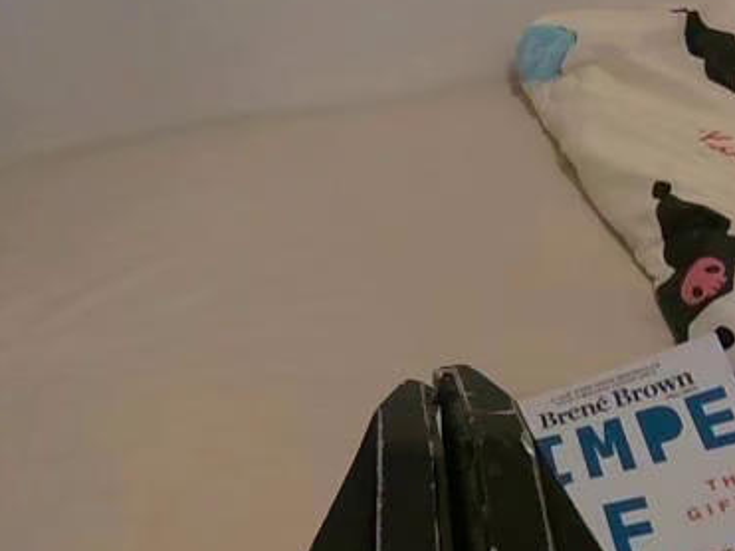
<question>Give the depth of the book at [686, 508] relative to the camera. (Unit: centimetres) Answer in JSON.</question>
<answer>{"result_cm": 43.2}</answer>
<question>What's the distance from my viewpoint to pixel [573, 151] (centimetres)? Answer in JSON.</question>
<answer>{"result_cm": 78.2}</answer>
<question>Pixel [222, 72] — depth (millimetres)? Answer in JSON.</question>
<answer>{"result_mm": 931}</answer>
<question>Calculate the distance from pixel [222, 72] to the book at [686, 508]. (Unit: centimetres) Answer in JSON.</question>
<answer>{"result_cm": 70.1}</answer>
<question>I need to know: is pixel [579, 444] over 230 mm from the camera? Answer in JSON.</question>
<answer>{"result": true}</answer>
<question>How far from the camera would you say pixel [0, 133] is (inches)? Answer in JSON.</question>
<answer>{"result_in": 36.8}</answer>
